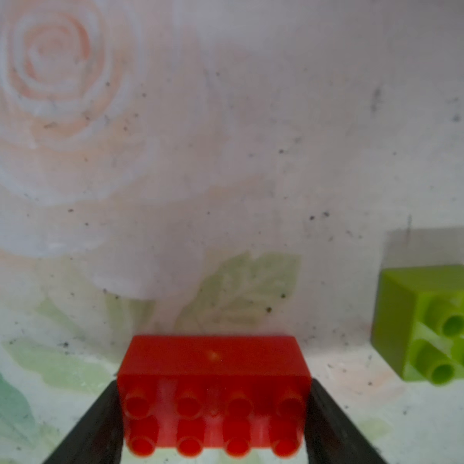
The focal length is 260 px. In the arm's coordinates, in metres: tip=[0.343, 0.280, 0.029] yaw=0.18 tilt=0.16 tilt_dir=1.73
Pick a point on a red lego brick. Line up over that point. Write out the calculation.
Red lego brick: at (210, 392)
Where the gripper would land: (216, 390)
Error right in the image ≈ -0.002 m
Error up in the image ≈ 0.010 m
Image right, in the arm's axes = (cos(yaw), sin(yaw)) = (cos(0.18), sin(0.18)) = (0.984, 0.179)
Image up, in the arm's axes = (-sin(yaw), cos(yaw)) = (-0.179, 0.984)
Move = error right × image right + error up × image up = -0.002 × (0.984, 0.179) + 0.010 × (-0.179, 0.984) = (-0.004, 0.009) m
Goal = tip + move = (0.343, 0.280) + (-0.004, 0.009) = (0.339, 0.289) m
Distance to move = √((-0.004)² + 0.009²) = 0.010 m
Lined up before moving (within 0.02 m)? 0.010 < 0.02, so yes
